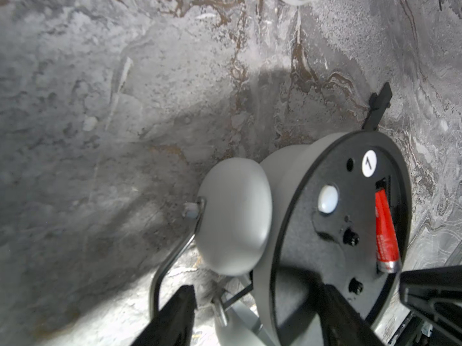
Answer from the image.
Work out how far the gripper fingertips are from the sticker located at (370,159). Something like 8.3 cm.
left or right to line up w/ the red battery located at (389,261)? Right!
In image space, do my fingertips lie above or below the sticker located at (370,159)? The fingertips appear below the sticker located at (370,159) in the photo.
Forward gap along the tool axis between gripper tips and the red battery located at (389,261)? 2.4 cm more.
